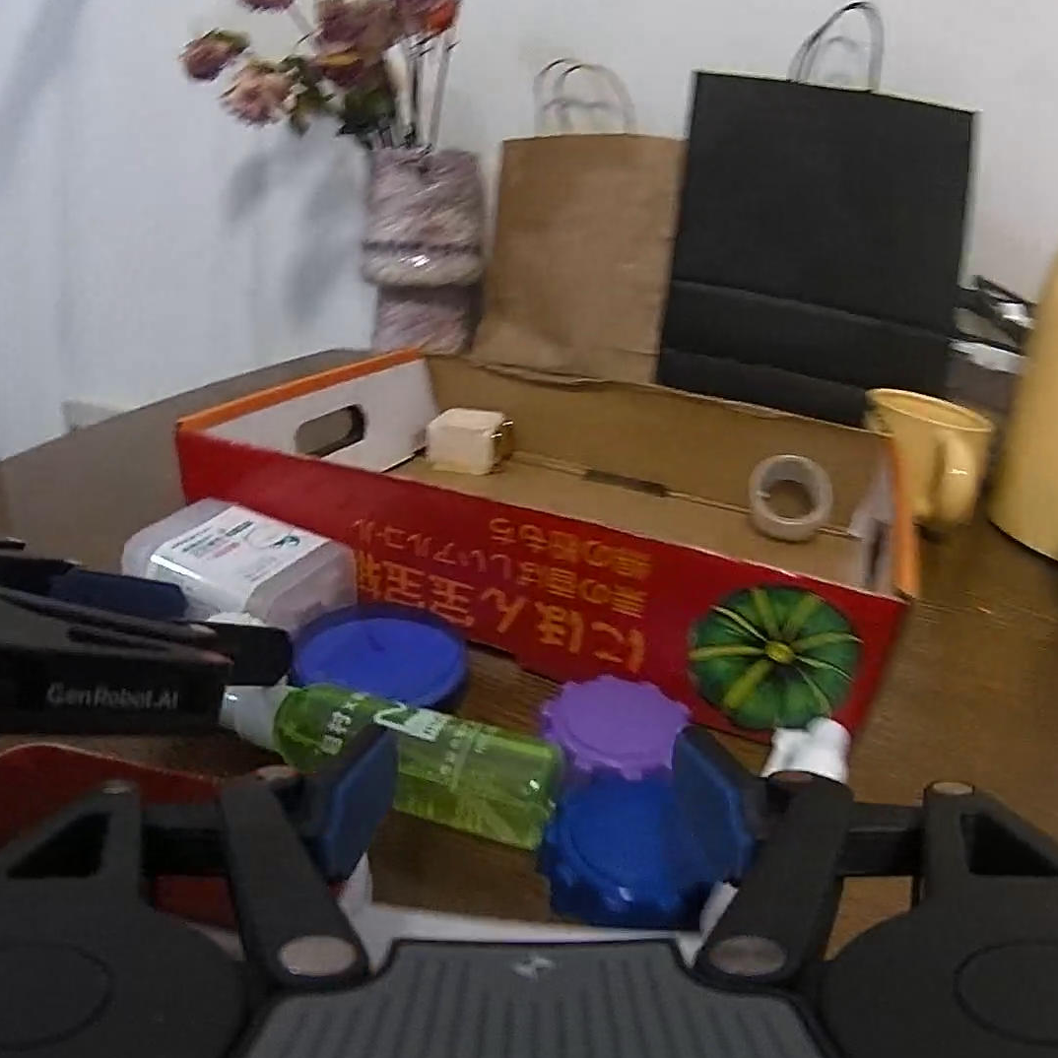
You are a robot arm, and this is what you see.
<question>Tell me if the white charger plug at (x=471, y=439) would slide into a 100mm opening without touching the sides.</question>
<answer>yes</answer>
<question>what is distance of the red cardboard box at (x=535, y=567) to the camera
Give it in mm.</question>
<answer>267mm</answer>
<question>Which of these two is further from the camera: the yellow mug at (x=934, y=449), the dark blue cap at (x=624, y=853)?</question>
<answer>the yellow mug</answer>
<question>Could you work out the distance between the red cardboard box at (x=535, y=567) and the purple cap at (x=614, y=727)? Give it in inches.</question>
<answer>2.6in</answer>
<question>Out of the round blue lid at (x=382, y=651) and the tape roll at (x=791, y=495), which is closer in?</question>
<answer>the round blue lid</answer>
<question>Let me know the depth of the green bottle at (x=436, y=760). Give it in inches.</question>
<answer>7.9in</answer>
